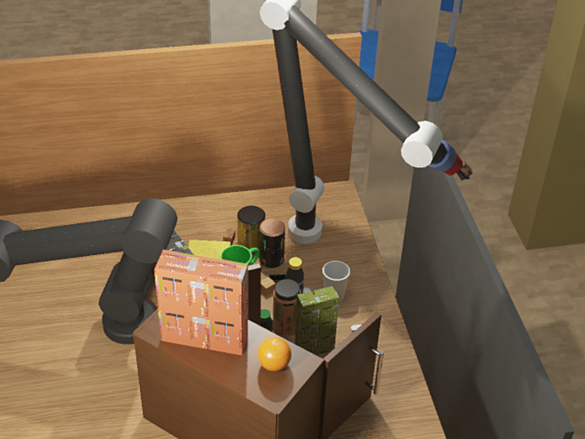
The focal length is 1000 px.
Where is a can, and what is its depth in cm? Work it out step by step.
Pixel: (249, 226)
Opposite edges: (251, 206), (251, 248)
Apparent span = 248 − 206 = 42 px
Actual span ≈ 11.1 cm
Distance = focal length × actual span / apparent span = 1000 × 11.1 / 42 = 264.3 cm
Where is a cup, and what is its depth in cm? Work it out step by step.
Pixel: (336, 276)
Opposite edges: (324, 277), (347, 283)
Apparent span = √((347 − 324)² + (283 − 277)²) = 24 px
Actual span ≈ 6.0 cm
Distance = focal length × actual span / apparent span = 1000 × 6.0 / 24 = 250.0 cm
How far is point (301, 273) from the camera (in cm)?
245.1
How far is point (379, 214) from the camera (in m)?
4.117
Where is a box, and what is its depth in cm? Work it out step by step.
Pixel: (202, 302)
Opposite edges: (158, 294), (248, 310)
Apparent span = √((248 − 158)² + (310 − 294)²) = 91 px
Actual span ≈ 17.9 cm
Distance = focal length × actual span / apparent span = 1000 × 17.9 / 91 = 196.7 cm
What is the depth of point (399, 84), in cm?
368.7
